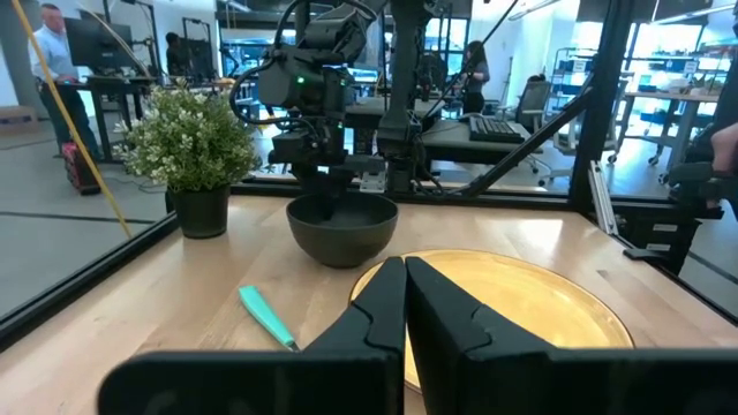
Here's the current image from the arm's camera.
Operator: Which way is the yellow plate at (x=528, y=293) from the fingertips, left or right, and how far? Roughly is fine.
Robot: 17 centimetres to the right.
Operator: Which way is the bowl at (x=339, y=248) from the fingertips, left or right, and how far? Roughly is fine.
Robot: 5 centimetres to the left.
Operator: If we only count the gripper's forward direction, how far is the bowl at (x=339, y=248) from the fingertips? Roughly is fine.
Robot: 31 centimetres.
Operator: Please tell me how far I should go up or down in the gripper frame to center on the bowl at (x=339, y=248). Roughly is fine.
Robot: 14 centimetres down.
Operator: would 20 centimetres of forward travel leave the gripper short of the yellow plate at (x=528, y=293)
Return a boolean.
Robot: True
